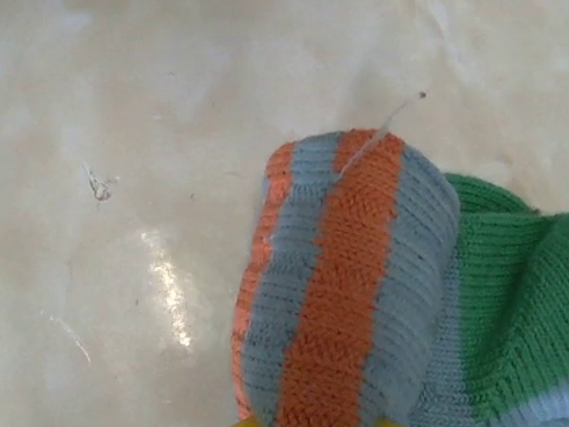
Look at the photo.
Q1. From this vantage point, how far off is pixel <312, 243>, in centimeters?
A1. Approx. 8.2 cm.

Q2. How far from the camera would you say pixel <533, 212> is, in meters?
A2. Approx. 0.128 m.

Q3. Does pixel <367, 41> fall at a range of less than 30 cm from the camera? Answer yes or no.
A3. Yes.

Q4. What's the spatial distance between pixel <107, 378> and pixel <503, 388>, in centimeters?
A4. Approx. 7.8 cm.

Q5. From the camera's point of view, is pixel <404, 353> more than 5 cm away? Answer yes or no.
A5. Yes.

